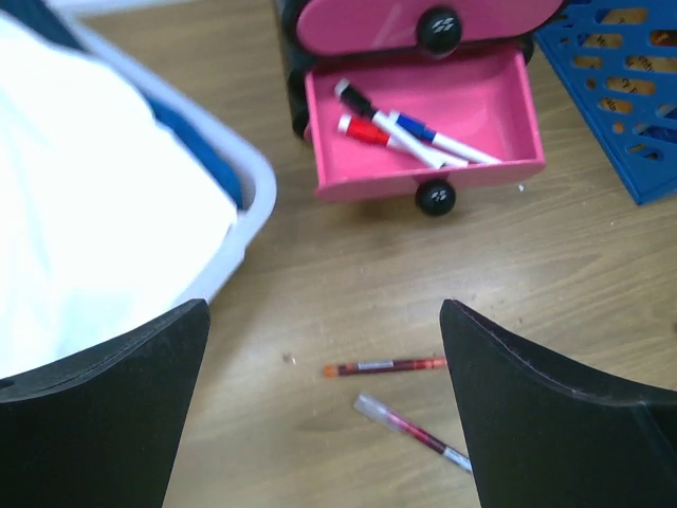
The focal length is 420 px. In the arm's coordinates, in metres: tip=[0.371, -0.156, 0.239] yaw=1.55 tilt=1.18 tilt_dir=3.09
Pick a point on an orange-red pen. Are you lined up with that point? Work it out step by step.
Orange-red pen: pixel (419, 364)
Going straight down, the gripper lands at: (315, 357)
Offset right in the picture: about 0.088 m
Offset up in the picture: about -0.006 m
Picture right, in the arm's axes = (cos(yaw), sin(yaw)) = (cos(1.55), sin(1.55)) = (0.021, 1.000)
Picture up, in the arm's axes = (-sin(yaw), cos(yaw)) = (-1.000, 0.021)
Move = offset right * picture right + offset up * picture up = 0.088 * (0.021, 1.000) + (-0.006) * (-1.000, 0.021) = (0.008, 0.088) m
New position = tip + move = (0.371, -0.156) + (0.008, 0.088) = (0.379, -0.068) m
Distance to move = sqrt(0.008^2 + 0.088^2) = 0.088 m
Lined up (within 0.02 m)? 0.088 >= 0.02, so no
